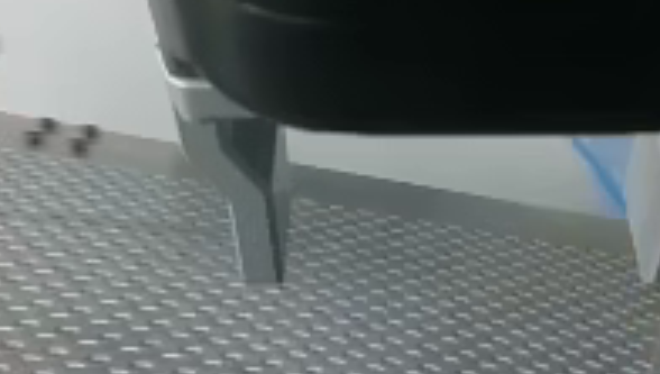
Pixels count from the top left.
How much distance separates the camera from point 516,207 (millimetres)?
740mm
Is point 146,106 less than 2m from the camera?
yes
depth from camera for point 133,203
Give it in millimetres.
644mm
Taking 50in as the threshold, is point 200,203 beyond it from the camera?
no
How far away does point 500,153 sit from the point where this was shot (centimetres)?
116.2cm
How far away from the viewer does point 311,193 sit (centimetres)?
70.1cm
